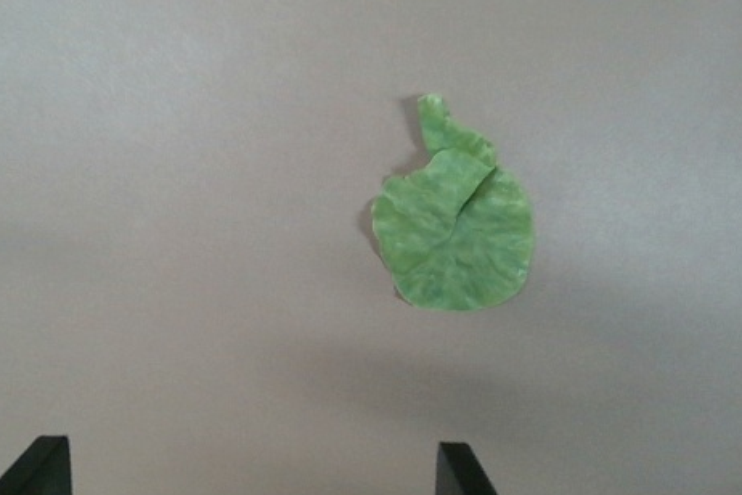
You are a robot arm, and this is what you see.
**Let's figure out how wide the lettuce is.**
11.3 cm.

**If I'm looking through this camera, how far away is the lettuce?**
42.5 cm.

